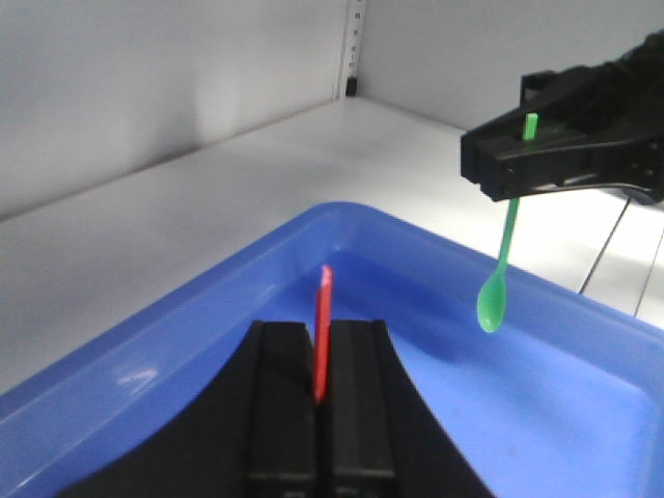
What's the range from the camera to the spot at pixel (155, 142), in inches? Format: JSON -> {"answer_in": 18.5}
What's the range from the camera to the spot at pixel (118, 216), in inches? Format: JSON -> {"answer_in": 15.8}
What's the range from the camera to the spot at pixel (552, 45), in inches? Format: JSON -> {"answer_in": 20.6}
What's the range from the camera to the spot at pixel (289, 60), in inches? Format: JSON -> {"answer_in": 22.6}
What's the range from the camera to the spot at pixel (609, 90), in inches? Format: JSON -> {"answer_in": 8.7}
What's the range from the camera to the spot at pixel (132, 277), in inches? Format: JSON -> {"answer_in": 13.3}
